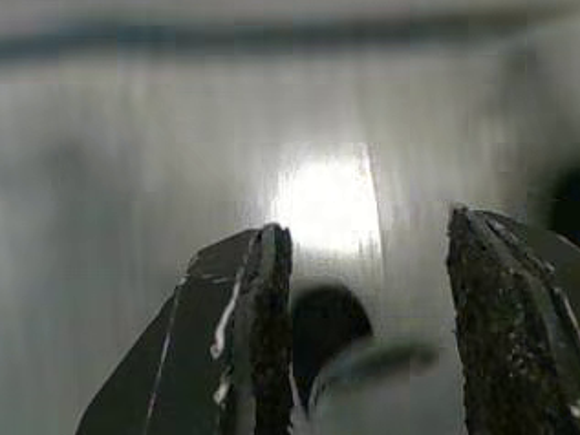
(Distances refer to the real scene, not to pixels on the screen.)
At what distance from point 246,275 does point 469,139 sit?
0.576 m

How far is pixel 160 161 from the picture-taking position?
594mm

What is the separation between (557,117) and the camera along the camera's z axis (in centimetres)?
61.7

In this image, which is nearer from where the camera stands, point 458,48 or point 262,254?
point 262,254

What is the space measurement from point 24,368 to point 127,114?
0.706 ft

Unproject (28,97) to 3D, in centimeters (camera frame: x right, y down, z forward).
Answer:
(-20.4, -9.4, 58.4)

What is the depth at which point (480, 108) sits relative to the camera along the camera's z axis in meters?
0.628

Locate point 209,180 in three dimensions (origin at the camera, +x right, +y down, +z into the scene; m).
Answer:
(-0.064, -0.030, 0.602)

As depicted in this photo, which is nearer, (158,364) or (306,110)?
(158,364)

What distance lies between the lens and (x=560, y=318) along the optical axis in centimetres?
7.4

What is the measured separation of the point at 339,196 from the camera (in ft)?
2.008

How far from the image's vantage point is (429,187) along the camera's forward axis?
630 millimetres

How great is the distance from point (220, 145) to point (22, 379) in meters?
0.241

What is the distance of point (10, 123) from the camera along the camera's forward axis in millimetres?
585

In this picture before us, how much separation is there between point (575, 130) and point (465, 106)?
0.299ft

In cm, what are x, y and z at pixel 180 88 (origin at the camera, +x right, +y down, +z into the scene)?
(-8.7, -10.2, 59.2)

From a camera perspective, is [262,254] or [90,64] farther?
[90,64]

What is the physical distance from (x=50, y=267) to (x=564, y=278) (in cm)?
56.0

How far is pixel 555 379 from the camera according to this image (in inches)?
2.74

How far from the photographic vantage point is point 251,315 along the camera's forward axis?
0.080 metres

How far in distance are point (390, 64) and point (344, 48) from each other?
43 mm
